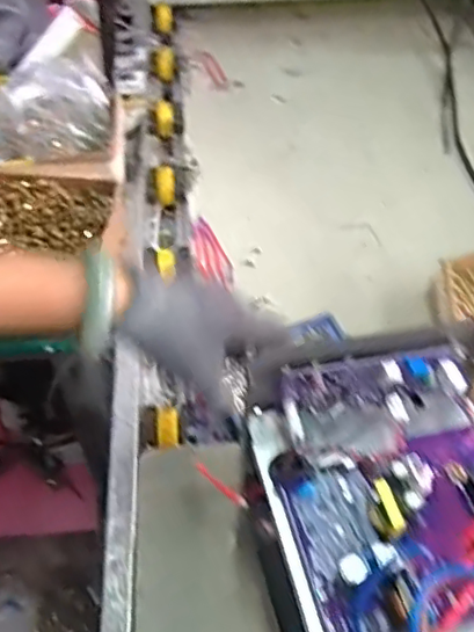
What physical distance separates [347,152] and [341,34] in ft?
0.894

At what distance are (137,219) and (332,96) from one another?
0.432 meters

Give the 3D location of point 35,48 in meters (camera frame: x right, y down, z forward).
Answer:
(-0.254, -0.336, 0.830)

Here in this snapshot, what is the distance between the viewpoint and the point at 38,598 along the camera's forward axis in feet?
3.804

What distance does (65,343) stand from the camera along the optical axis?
2.121 feet

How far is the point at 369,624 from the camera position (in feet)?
1.168

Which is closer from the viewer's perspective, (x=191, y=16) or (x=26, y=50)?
(x=26, y=50)

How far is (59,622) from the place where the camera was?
45.67 inches

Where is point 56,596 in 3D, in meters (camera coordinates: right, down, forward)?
(-0.312, 0.481, 1.152)

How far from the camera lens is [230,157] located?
0.959m

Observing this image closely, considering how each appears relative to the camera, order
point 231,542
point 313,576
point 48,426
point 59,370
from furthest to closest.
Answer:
point 48,426 > point 59,370 > point 231,542 > point 313,576

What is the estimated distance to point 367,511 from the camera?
0.386 metres

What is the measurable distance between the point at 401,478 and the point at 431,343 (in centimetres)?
8.1

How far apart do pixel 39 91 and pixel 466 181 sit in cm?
56.9

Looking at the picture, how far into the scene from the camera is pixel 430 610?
322 mm

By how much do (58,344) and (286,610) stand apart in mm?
330

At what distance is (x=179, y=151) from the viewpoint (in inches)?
37.02

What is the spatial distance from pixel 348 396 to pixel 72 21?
64.0 centimetres

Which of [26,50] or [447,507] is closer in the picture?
[447,507]

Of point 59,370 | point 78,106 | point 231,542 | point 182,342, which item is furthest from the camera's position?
point 78,106

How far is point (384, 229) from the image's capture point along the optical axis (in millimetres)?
871

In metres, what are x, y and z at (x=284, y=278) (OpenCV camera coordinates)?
(0.056, -0.045, 0.812)

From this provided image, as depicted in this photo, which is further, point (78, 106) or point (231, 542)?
point (78, 106)
